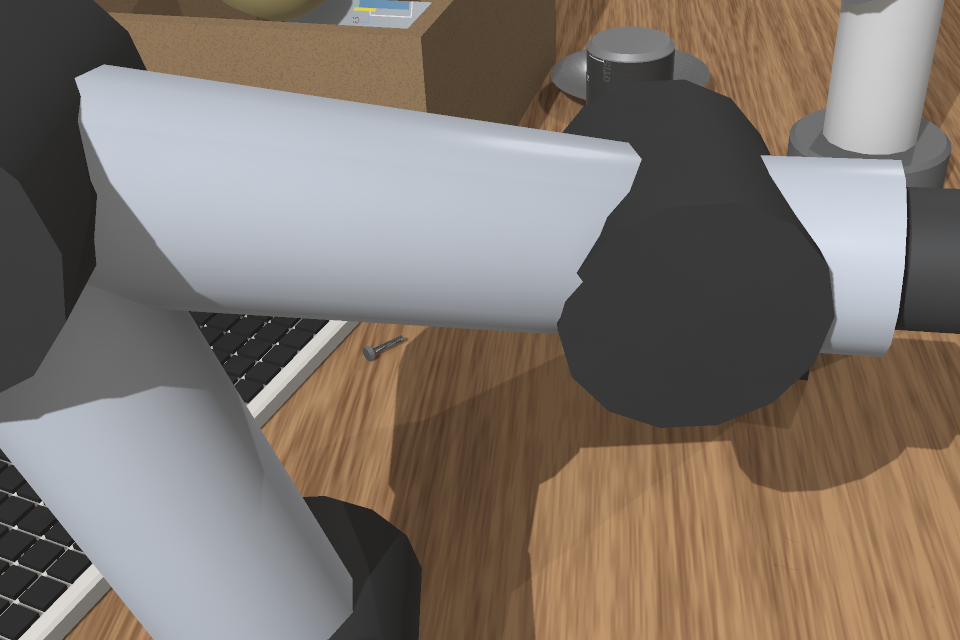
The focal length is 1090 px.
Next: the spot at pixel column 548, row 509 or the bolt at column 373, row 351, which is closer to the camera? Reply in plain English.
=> The spot at pixel column 548, row 509 is in front.
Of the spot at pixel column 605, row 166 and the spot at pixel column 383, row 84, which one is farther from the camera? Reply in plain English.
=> The spot at pixel column 383, row 84, by depth.
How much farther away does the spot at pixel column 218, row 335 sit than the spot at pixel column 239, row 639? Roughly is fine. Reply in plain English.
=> Looks like 37 centimetres.
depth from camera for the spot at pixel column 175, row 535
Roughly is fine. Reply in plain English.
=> I'd estimate 32 centimetres.
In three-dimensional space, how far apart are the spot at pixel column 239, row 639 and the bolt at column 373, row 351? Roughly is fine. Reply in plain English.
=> 37 centimetres
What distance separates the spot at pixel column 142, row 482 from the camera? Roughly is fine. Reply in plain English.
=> Approximately 30 centimetres.
